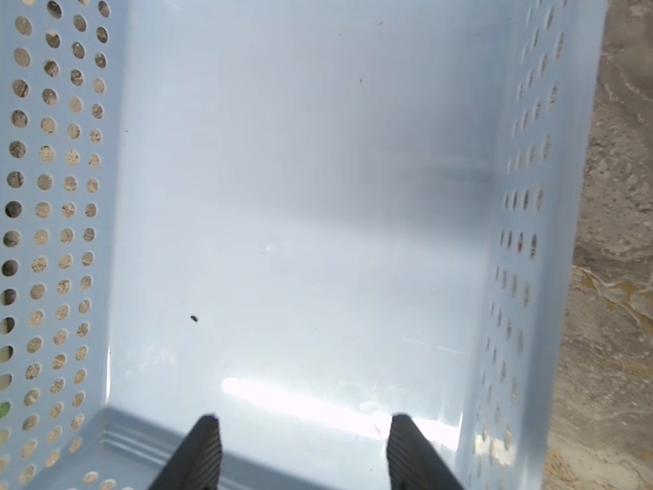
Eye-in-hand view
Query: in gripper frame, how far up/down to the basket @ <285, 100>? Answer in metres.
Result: up 0.053
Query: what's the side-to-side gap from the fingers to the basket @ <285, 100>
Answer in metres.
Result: left 0.016
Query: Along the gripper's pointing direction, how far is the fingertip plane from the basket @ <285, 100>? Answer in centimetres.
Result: 16.1
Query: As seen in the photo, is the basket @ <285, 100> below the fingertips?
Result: no
